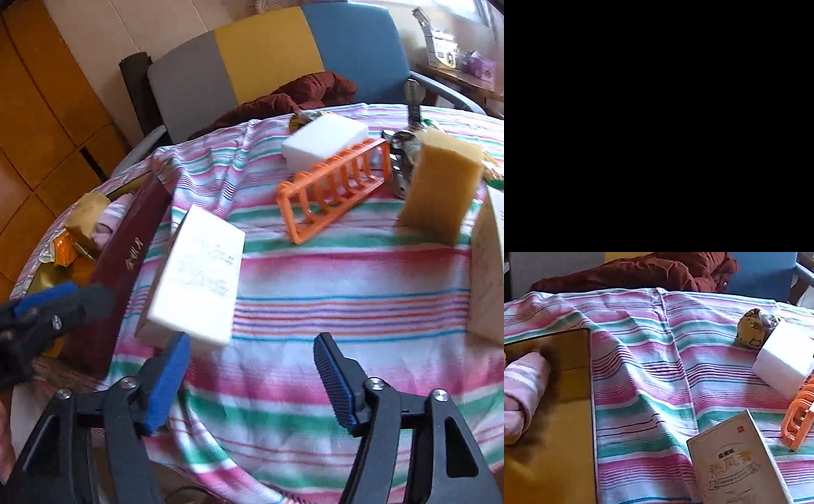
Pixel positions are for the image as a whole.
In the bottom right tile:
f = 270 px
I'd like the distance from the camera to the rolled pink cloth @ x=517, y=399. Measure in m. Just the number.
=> 0.215
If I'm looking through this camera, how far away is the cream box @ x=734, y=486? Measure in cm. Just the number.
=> 15.5
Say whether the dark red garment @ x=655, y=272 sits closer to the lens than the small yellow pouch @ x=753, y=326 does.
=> No
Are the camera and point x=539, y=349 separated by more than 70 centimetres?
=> No
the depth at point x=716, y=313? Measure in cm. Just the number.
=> 42.3
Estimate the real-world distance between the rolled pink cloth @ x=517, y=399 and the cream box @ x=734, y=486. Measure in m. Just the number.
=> 0.191
